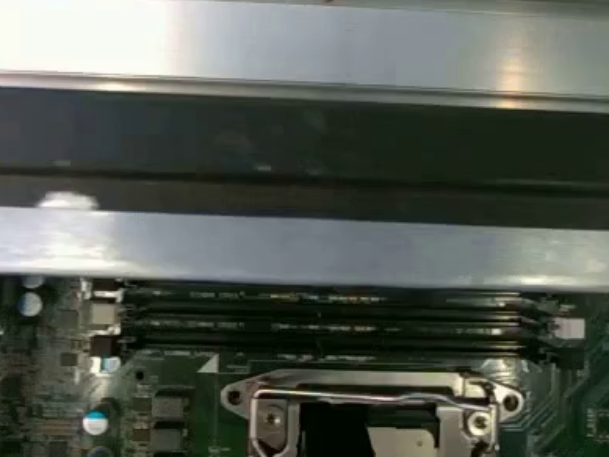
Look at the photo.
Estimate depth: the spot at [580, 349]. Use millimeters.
Roughly 216 mm.

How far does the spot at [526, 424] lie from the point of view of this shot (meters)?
It's roughly 0.217 m from the lens.

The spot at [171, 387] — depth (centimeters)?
21.0 cm or so.

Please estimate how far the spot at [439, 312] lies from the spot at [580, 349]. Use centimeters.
Around 5.1 cm, point to point.

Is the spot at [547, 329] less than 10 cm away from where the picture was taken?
No

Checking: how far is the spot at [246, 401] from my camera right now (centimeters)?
It's about 21.0 cm away.

